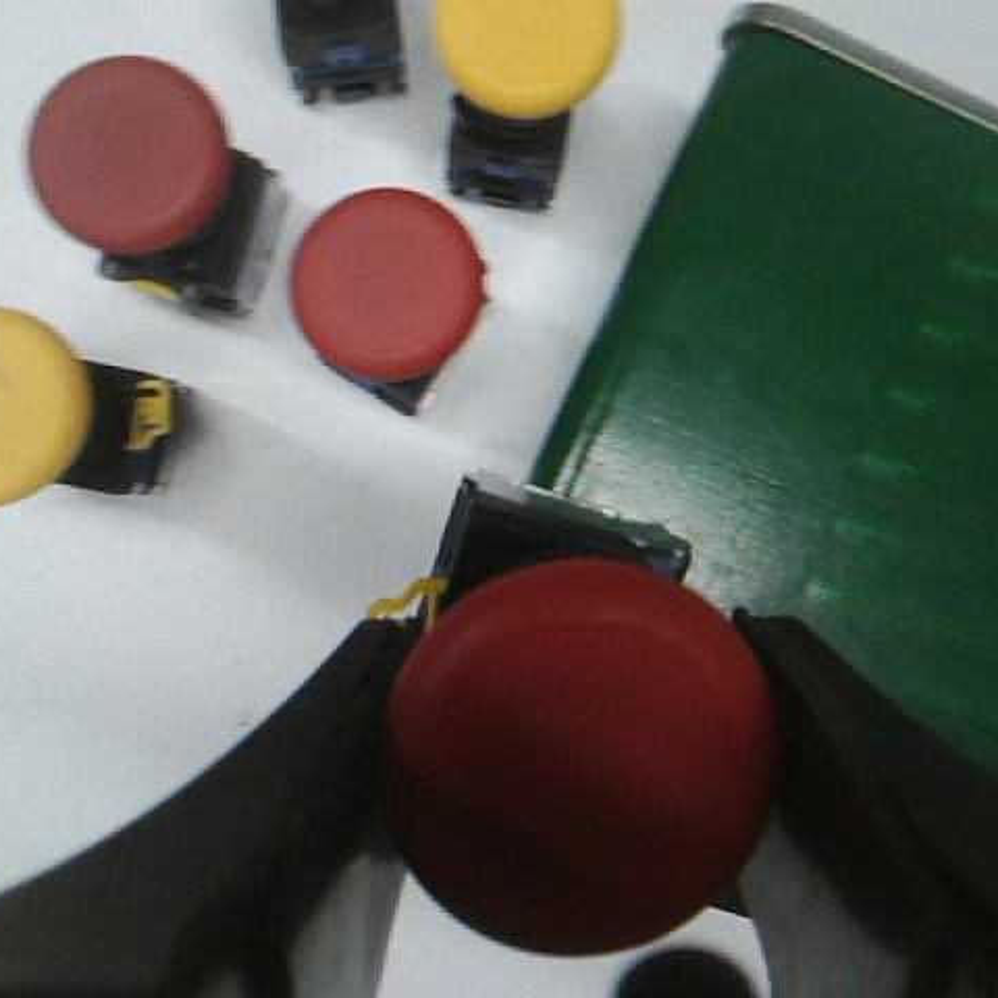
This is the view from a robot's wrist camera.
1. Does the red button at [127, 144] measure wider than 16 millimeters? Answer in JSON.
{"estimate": true}
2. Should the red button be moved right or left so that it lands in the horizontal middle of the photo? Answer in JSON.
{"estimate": "right"}
